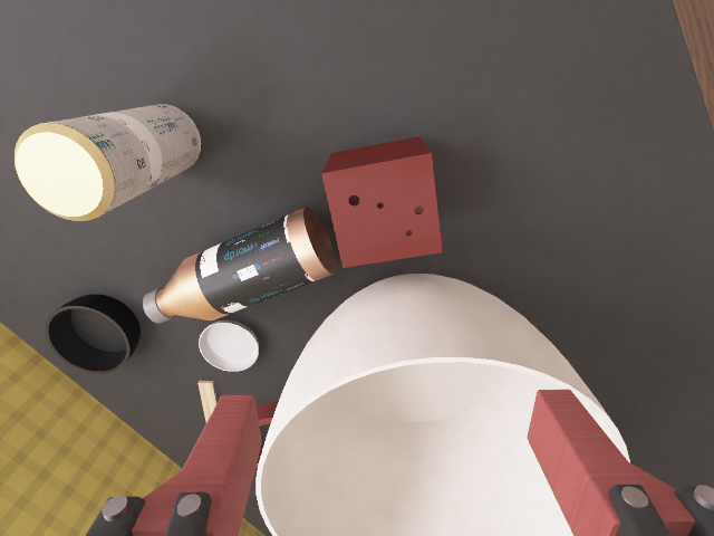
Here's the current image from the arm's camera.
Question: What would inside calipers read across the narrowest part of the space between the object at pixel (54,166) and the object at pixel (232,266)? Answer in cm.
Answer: 6.4

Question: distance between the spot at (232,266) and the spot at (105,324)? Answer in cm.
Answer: 19.4

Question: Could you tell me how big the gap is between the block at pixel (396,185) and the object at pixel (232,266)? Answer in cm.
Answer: 1.8

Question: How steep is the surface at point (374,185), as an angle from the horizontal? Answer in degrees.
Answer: 0

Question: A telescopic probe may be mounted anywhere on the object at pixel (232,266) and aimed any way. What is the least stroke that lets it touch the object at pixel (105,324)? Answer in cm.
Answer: 4.5

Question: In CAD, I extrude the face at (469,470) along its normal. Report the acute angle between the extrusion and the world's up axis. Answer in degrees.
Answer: 77

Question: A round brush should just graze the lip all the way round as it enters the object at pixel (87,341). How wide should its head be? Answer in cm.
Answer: 7.4

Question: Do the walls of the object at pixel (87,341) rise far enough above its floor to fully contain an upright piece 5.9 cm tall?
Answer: Nope.

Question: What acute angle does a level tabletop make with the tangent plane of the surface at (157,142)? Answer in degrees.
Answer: 90

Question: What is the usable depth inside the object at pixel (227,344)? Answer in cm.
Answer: 1.0

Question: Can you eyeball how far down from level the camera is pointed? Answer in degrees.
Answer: 64

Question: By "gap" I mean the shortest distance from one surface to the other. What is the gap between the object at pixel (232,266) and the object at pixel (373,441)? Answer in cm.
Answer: 2.6

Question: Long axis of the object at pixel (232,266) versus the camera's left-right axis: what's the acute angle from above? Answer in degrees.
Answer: 24

